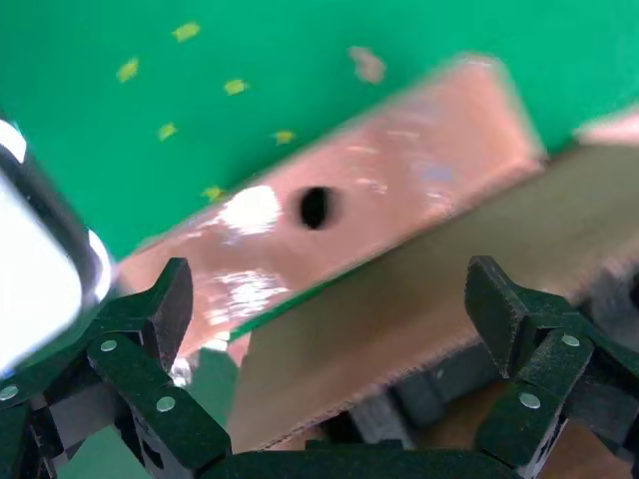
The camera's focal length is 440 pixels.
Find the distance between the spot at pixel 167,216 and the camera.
about 40.4 cm
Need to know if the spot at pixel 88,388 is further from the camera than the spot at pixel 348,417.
nope
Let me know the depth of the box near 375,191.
about 18.1 cm
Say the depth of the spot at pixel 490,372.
about 45.7 cm
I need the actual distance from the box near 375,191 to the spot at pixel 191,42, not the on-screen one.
about 26.7 cm
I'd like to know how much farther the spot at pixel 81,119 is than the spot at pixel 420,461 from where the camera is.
about 30.9 cm
